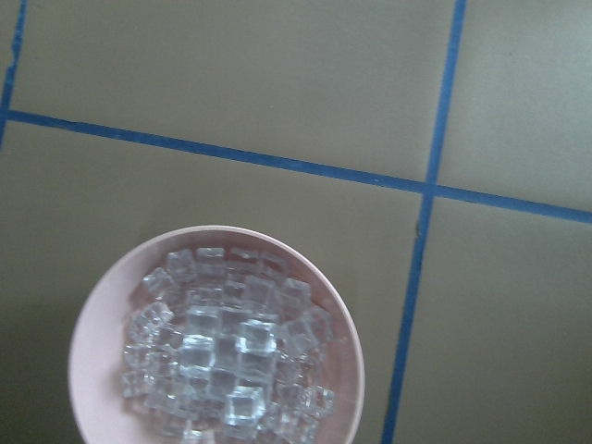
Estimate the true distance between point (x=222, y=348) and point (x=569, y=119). 35.7 cm
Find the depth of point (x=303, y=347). 32.4 cm
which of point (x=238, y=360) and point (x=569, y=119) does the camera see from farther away point (x=569, y=119)
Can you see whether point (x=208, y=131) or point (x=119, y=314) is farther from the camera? point (x=208, y=131)
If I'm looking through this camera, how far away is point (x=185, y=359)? 33.4 cm
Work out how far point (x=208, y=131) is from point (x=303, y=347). 21.0 cm
